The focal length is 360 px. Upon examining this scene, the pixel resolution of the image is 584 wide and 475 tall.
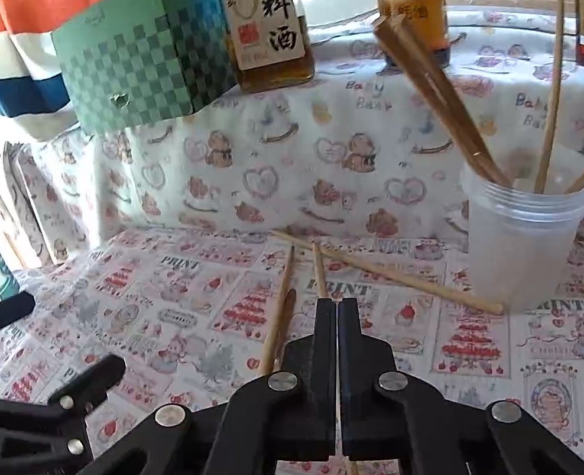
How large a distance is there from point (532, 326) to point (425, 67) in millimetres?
193

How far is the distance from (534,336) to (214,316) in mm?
250

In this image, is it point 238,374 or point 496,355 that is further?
point 238,374

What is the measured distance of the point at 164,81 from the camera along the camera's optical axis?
0.283m

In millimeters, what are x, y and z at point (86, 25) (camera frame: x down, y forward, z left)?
(-197, 265, 207)

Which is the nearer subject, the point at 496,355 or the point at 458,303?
the point at 496,355

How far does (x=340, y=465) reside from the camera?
17.5 centimetres

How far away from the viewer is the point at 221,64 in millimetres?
320

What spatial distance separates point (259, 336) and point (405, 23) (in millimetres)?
231

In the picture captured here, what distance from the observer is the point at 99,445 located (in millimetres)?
205

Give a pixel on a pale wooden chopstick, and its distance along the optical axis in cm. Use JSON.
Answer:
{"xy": [320, 271], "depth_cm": 31.5}

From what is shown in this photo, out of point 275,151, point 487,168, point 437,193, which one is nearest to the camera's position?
point 487,168

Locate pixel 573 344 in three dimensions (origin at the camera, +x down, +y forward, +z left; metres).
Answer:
(0.079, 0.187, -0.190)

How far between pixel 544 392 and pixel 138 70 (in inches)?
15.77

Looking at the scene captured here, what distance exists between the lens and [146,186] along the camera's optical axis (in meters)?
0.394

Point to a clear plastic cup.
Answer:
[524,242]

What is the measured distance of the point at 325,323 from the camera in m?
0.107

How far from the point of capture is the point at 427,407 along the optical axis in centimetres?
6.8

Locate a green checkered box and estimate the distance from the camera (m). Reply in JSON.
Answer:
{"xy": [140, 64], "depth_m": 0.277}

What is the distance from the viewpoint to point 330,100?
271 mm
